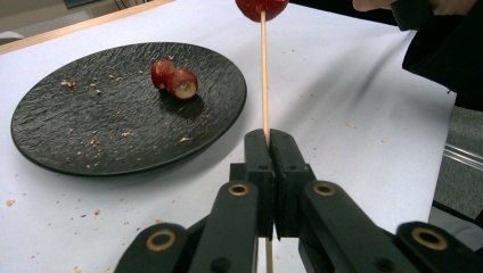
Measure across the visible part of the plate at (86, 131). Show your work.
Real size ≈ 19.9 cm
Opposite edges: (12, 132), (245, 85)
Apparent size = √((245 - 12)² + (132 - 85)²) = 238 px
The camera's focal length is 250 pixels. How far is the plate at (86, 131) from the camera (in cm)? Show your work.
Depth = focal length × real size / apparent size = 250 × 19.9 / 238 = 20.9 cm
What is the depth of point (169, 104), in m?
0.246
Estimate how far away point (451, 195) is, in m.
0.902
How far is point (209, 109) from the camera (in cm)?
23.4
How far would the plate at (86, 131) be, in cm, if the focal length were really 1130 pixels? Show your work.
Depth = focal length × real size / apparent size = 1130 × 19.9 / 238 = 94.5 cm
